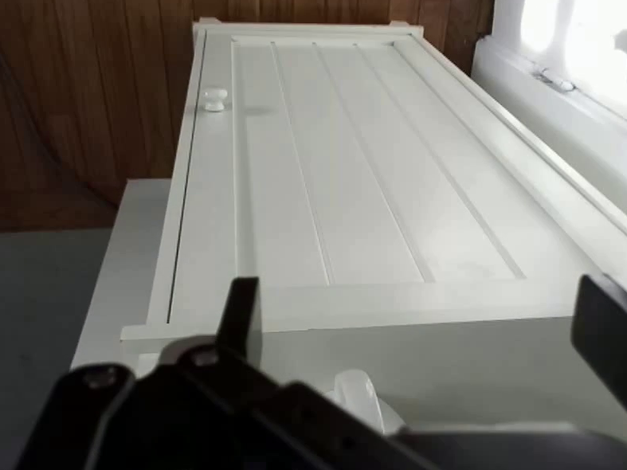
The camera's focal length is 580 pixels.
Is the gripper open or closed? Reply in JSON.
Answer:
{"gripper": "open"}
Report the depth value at the surface at [597, 29].
Answer:
76.7 cm.
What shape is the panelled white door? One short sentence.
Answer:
The door is rectangular.
The surface at [73, 8]: less than 40 cm from camera?
Answer:
Nope.
Could you check if the cabinet door at [352, 179] is closer to the camera than 100 cm?
Answer:
Yep.
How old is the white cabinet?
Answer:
Can't tell from the photo.
The surface at [213, 262] — depth?
Answer:
39.8 cm.
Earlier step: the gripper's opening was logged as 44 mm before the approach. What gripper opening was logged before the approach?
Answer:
44 mm
